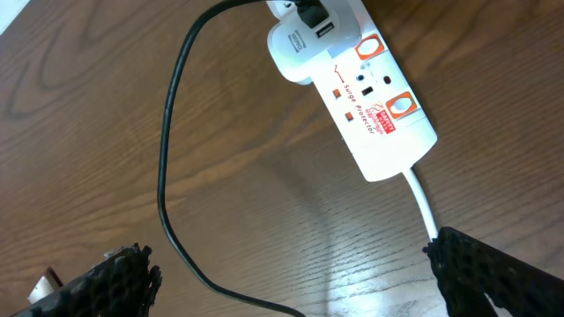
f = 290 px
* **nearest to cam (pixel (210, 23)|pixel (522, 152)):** Pixel (522, 152)
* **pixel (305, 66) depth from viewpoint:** 0.215 m
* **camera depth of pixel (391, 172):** 0.232 m
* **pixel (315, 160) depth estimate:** 0.279 m
